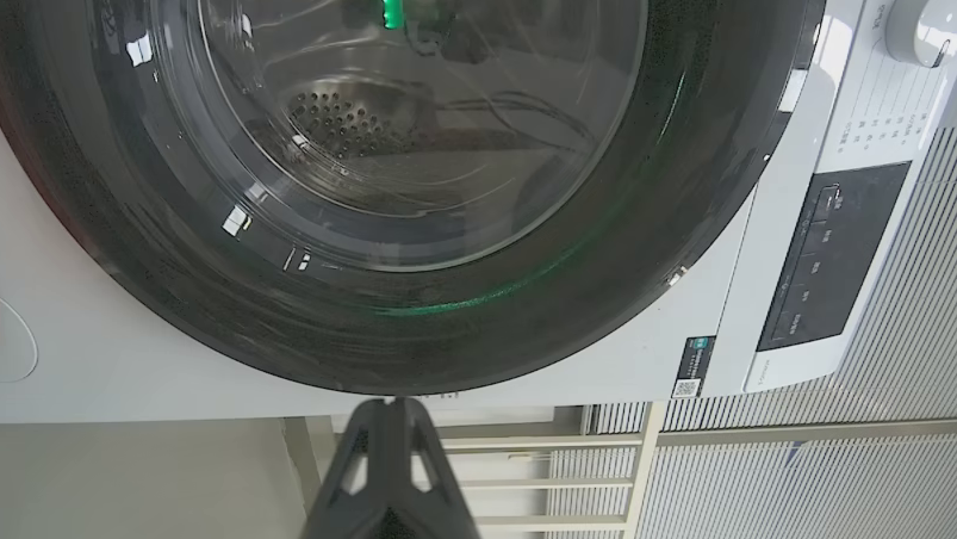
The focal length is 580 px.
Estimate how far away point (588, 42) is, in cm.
34.0
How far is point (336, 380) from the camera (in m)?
0.43
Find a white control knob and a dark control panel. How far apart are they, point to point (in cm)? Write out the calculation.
White control knob: at (933, 12), depth ≈ 31.8 cm
Dark control panel: at (832, 254), depth ≈ 42.0 cm
Offset across the image ≈ 13.1 cm
Depth offset = 42.0 − 31.8 = 10.2 cm
Distance = √(offset across the image² + depth offset²) = √(13.1² + 10.2²) = 16.6 cm
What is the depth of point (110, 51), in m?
0.32
